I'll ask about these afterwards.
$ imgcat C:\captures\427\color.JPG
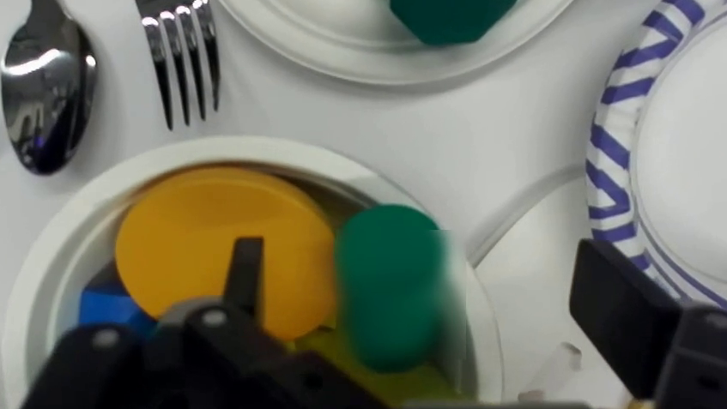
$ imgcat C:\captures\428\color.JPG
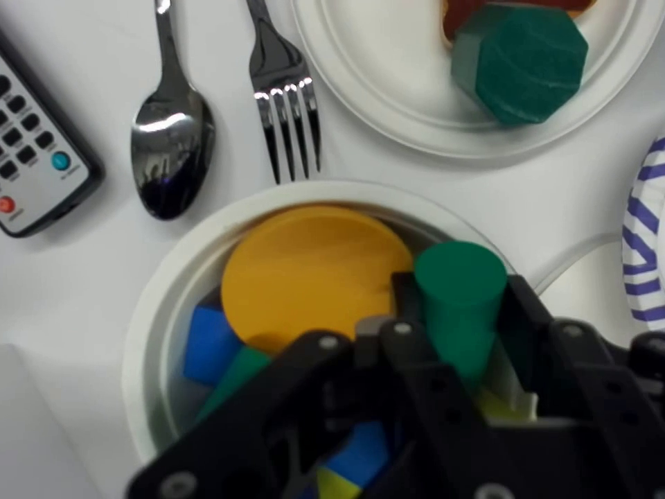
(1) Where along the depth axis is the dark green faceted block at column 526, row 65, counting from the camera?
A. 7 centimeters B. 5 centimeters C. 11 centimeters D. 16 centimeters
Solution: D
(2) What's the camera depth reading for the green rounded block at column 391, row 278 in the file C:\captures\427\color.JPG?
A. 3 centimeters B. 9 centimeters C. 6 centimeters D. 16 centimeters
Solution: D
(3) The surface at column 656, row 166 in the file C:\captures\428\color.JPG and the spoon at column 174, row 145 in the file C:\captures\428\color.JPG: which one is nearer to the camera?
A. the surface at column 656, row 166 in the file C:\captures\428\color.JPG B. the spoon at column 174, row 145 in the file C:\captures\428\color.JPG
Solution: A
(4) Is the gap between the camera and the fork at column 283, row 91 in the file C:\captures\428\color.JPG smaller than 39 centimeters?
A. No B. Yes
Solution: B
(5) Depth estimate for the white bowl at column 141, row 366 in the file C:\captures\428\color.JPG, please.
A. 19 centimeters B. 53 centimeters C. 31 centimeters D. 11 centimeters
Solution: A
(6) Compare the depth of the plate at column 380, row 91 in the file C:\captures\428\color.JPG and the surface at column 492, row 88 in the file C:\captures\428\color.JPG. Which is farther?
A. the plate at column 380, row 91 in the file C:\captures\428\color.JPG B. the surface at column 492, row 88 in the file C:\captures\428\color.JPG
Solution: A
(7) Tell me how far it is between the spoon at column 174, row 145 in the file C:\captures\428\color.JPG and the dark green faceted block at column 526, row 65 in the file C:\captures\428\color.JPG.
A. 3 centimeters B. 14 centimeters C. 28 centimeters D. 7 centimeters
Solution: B
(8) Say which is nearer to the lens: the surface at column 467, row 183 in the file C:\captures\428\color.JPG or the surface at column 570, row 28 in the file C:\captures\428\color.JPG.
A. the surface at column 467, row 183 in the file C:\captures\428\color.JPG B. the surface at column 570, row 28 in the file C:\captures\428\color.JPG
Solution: B
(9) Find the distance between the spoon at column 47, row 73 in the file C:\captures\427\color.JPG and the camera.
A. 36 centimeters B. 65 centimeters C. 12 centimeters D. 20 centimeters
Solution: D
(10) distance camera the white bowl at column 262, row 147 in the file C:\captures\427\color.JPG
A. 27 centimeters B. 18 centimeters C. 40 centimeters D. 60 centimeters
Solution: B
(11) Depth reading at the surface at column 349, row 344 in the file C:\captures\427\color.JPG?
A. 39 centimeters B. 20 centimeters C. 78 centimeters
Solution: B
